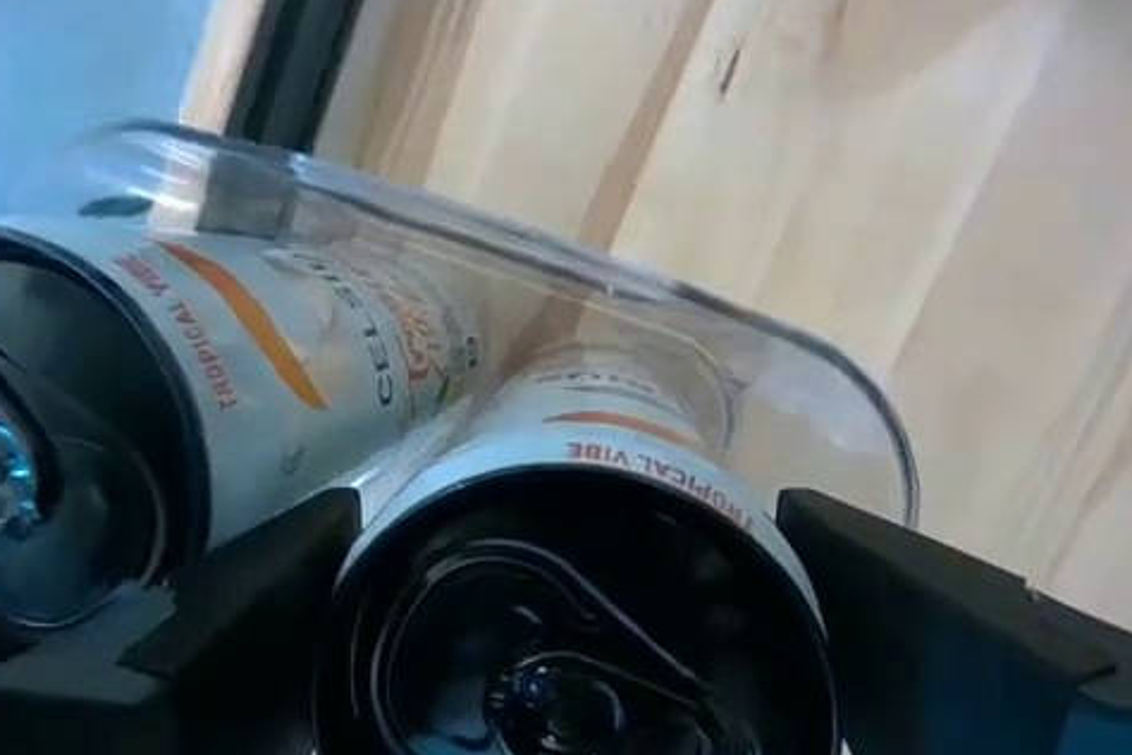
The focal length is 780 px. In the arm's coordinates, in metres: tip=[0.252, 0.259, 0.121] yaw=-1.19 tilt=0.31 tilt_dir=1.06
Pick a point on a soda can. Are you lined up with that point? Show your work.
Soda can: pixel (562, 612)
Where the gripper would land: (580, 526)
Gap right in the picture ≈ 0.003 m
Gap up in the picture ≈ 0.002 m
Picture right, in the arm's axes = (cos(yaw), sin(yaw)) = (cos(-1.19), sin(-1.19)) = (0.372, -0.928)
Picture up, in the arm's axes = (-sin(yaw), cos(yaw)) = (0.928, 0.372)
Move = gap right × picture right + gap up × picture up = 0.003 × (0.372, -0.928) + 0.002 × (0.928, 0.372) = (0.003, -0.002) m
New position = tip + move = (0.252, 0.259) + (0.003, -0.002) = (0.255, 0.257) m
Length of the move = √(0.003² + (-0.002)²) = 0.004 m
Lined up (within 0.02 m)? 0.004 < 0.02, so yes
